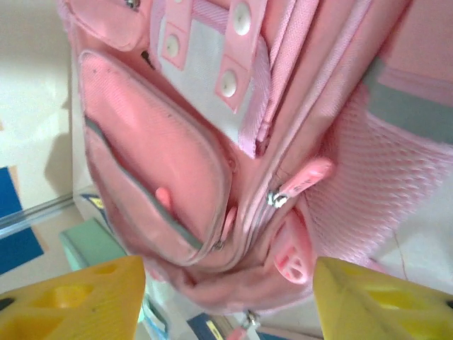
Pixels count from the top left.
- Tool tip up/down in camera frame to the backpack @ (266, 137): up
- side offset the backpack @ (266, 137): right by 0.020 m
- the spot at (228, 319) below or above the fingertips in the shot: below
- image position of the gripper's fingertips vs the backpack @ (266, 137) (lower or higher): lower
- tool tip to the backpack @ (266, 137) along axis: 0.072 m
